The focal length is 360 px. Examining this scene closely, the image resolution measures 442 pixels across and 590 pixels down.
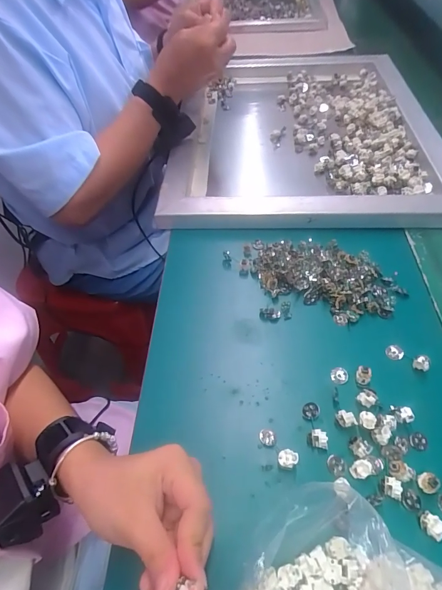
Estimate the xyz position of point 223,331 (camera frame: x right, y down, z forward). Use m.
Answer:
(0.002, 0.039, 0.379)

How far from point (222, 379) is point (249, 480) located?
0.296 ft

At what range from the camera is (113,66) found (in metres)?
0.502

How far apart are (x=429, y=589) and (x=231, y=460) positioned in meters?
0.154

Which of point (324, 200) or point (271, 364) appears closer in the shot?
point (271, 364)

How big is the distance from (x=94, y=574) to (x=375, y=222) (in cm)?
52.0

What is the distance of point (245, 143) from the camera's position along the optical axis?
2.021 feet

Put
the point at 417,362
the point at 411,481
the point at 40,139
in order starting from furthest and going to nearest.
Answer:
the point at 40,139, the point at 417,362, the point at 411,481

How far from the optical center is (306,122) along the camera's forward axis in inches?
25.22

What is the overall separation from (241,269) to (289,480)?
23.4cm

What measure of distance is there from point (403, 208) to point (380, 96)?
32.6cm

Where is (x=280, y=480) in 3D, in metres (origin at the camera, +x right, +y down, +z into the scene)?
(0.048, 0.151, 0.291)

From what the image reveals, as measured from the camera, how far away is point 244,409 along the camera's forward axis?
33.0cm

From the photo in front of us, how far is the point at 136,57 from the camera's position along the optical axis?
57.5 cm

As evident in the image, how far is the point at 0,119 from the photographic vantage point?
0.401 m

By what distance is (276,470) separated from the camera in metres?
0.297

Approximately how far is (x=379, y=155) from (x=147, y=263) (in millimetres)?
432

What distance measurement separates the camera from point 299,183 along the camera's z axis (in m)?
0.532

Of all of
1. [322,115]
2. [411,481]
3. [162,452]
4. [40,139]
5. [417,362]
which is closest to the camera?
[162,452]

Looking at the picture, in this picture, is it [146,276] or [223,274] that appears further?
[146,276]

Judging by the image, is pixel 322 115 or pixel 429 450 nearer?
pixel 429 450

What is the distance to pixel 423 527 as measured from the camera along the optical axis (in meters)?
0.266

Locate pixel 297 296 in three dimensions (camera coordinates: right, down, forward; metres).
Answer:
(0.087, 0.002, 0.403)
